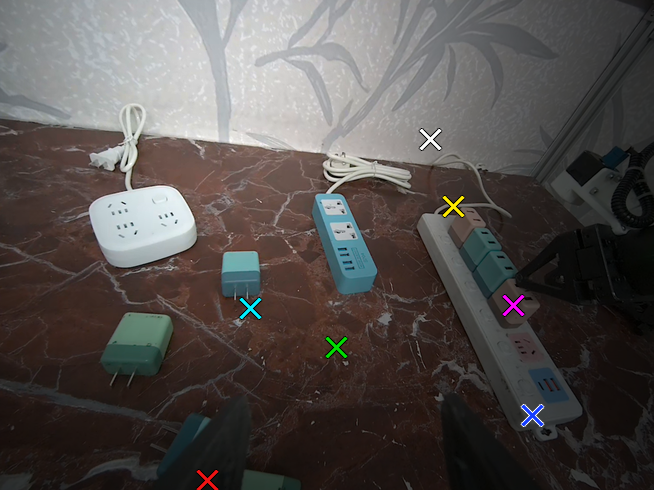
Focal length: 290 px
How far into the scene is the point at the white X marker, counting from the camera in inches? Estimated at 26.4 inches.
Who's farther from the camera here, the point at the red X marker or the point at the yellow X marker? My answer is the point at the yellow X marker.
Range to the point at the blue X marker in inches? Approximately 11.0 inches.
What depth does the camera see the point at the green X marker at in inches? Looks like 12.8 inches.
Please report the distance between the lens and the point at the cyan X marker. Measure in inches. That's 13.3 inches.
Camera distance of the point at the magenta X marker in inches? About 13.1 inches.
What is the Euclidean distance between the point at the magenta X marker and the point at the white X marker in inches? roughly 17.8 inches
